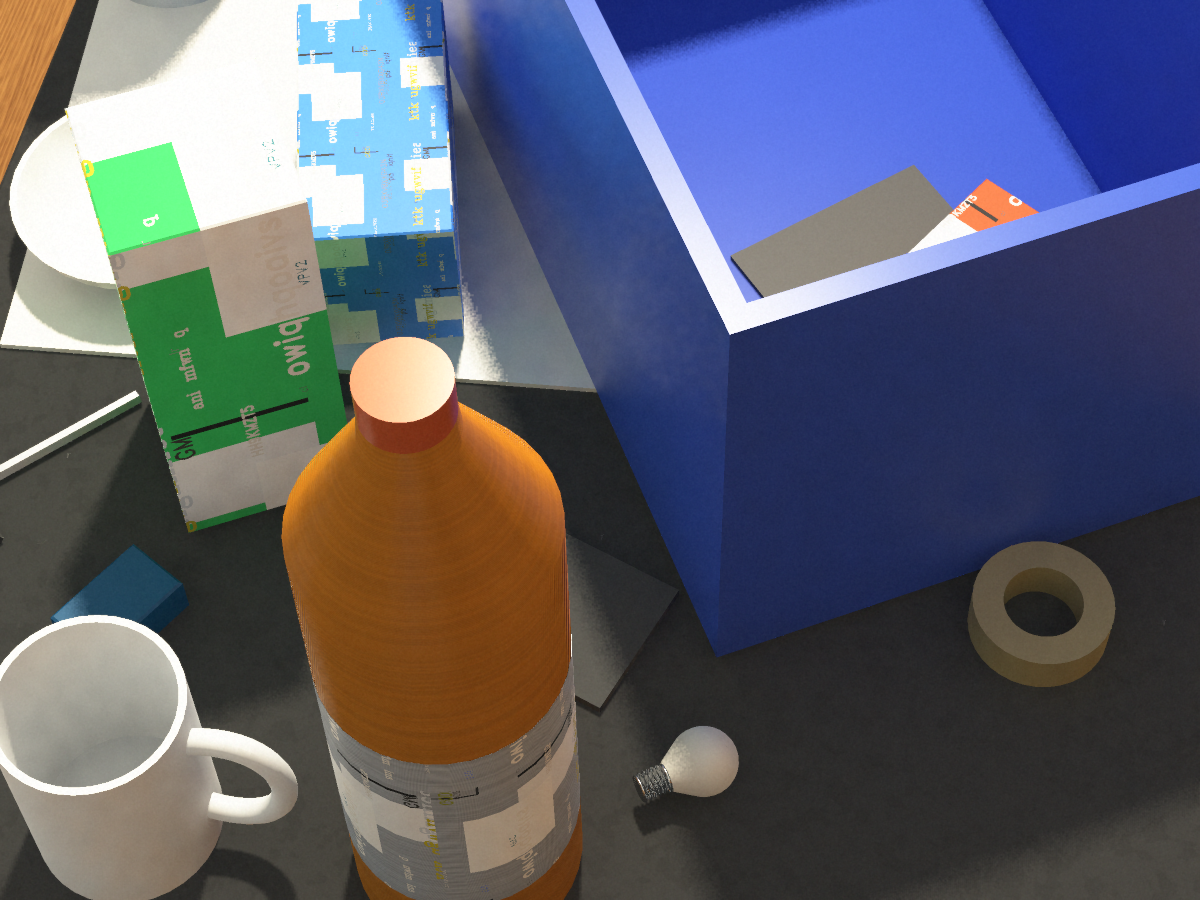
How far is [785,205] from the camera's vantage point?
1148 mm

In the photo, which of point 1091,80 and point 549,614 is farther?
point 1091,80

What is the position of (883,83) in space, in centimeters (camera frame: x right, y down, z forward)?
(13.2, -17.1, 118.8)

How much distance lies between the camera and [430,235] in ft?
3.458

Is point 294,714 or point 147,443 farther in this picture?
point 147,443

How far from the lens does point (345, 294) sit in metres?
1.083

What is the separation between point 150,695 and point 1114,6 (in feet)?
1.612

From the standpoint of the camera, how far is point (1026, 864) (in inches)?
38.38

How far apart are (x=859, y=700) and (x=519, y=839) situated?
0.598ft

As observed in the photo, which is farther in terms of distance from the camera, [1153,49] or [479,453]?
[1153,49]

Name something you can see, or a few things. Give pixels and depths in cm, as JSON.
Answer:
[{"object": "bulb", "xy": [692, 766], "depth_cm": 97.4}, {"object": "mug", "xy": [102, 730], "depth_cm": 100.0}]

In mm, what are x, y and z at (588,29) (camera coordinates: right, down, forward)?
(-4, -152, 917)

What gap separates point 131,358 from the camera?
1.115m

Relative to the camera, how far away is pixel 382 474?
0.739 m

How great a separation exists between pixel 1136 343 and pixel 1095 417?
45mm

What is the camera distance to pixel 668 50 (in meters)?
1.201

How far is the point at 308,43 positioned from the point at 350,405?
160mm

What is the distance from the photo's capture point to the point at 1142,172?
110.0 centimetres
